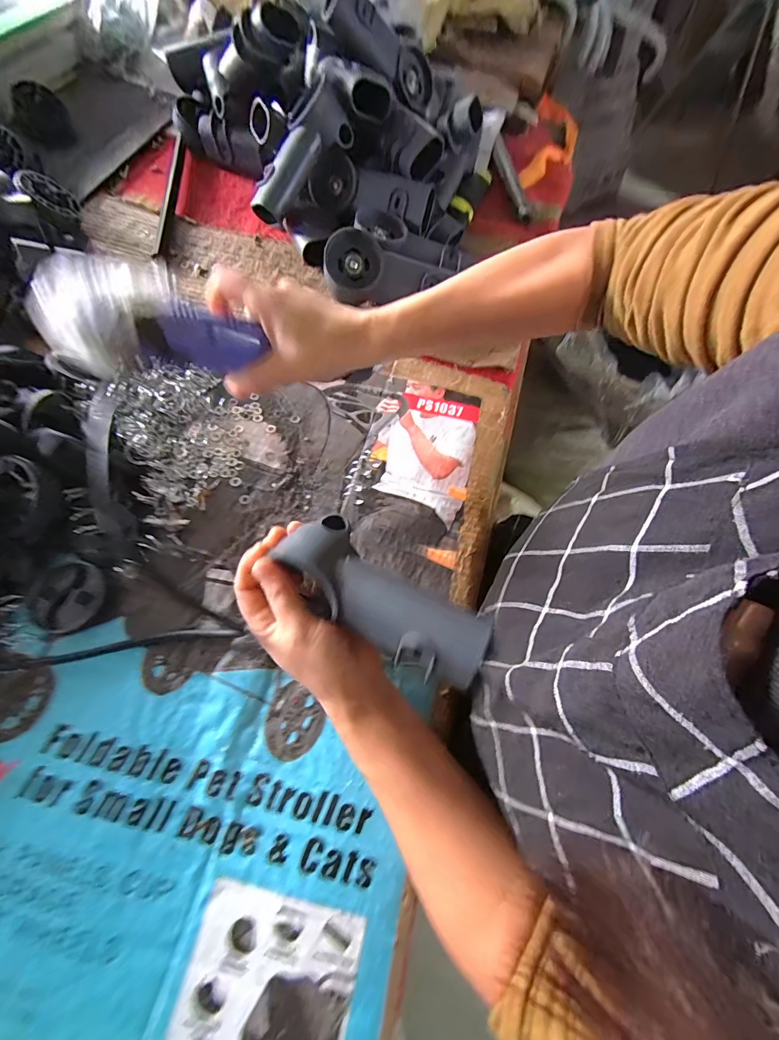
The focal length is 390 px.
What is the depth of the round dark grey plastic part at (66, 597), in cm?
31.9
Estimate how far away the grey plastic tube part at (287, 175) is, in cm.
48.0
